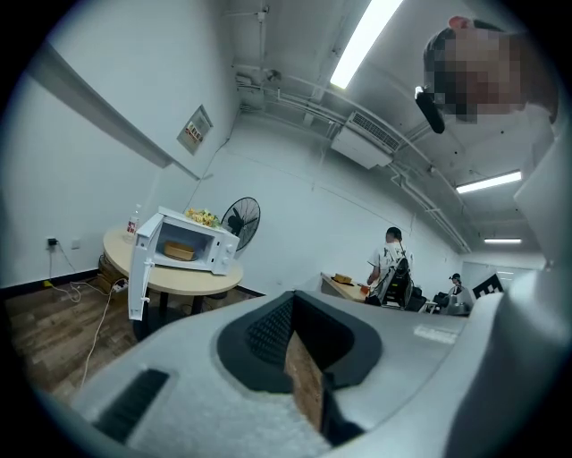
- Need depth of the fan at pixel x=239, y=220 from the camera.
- 165 cm
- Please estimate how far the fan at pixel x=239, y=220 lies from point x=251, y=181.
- 77 cm
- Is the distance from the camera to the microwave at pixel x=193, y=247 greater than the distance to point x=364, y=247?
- Nope
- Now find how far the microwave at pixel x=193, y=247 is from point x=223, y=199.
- 145 cm
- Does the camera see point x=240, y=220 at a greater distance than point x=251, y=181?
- Nope
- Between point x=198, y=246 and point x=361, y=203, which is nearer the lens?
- Point x=198, y=246
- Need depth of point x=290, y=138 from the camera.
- 215 cm
